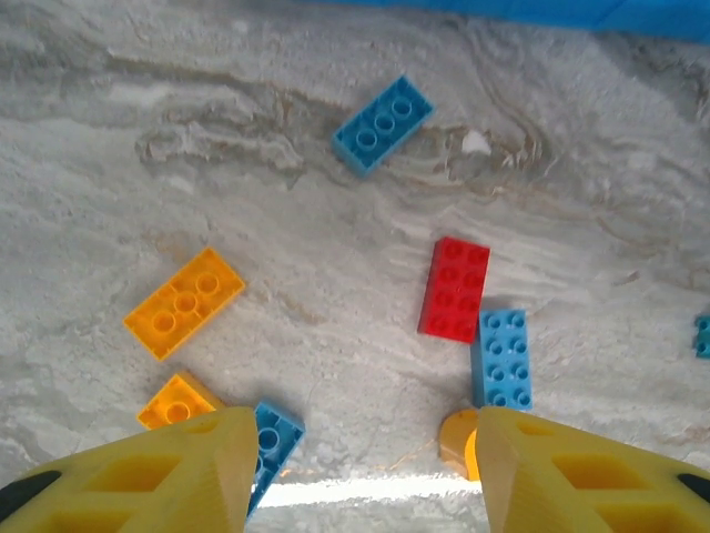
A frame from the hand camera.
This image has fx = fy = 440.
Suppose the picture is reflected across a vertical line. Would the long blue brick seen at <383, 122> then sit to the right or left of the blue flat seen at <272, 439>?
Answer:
left
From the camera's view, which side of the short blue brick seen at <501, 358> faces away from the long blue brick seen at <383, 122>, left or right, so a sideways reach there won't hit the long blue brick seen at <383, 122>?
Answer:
right
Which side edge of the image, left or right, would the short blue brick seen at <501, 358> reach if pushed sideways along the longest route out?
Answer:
left
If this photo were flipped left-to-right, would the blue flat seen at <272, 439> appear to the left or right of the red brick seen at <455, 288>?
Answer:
right
